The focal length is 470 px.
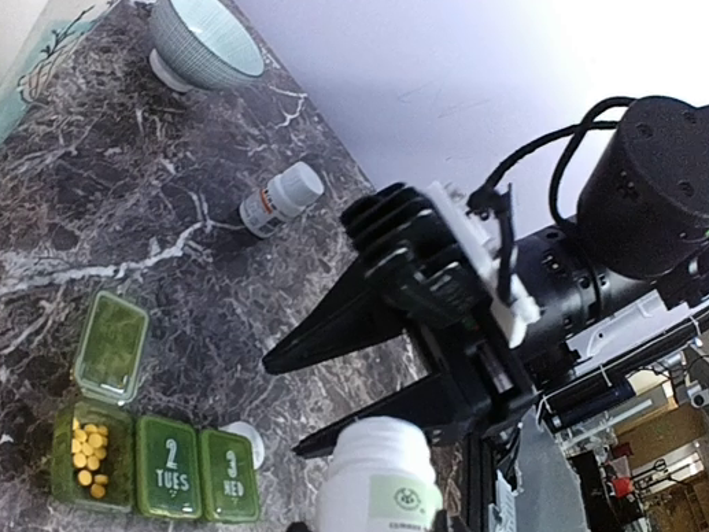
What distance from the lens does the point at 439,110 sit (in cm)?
68.2

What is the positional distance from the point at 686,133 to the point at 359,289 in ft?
0.503

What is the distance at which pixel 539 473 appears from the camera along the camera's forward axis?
2.128ft

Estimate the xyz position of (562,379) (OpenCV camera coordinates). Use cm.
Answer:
(25.2, 13.5, 51.9)

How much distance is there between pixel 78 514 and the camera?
137 mm

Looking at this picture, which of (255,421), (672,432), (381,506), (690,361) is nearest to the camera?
(381,506)

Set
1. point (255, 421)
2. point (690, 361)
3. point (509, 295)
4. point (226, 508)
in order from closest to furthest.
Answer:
1. point (509, 295)
2. point (226, 508)
3. point (255, 421)
4. point (690, 361)

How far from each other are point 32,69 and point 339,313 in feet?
0.554

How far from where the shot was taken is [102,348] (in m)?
0.161

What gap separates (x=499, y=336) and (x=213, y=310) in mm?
163

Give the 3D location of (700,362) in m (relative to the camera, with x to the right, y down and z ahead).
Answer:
(0.734, 0.196, 0.797)

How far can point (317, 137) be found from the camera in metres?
0.582

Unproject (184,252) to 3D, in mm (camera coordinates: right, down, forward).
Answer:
(-101, -8, 268)

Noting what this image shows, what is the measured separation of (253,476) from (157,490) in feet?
0.165

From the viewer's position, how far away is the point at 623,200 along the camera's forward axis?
0.506ft

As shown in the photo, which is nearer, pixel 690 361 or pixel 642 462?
pixel 690 361

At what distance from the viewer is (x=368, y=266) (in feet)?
0.420

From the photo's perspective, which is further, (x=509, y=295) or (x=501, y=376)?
(x=501, y=376)

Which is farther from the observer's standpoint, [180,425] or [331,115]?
[331,115]

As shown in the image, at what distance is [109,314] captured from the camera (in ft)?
0.546

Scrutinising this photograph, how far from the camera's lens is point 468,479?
43.7 centimetres

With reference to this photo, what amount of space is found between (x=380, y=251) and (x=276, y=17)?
26.46 inches

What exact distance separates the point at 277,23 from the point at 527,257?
2.047 feet
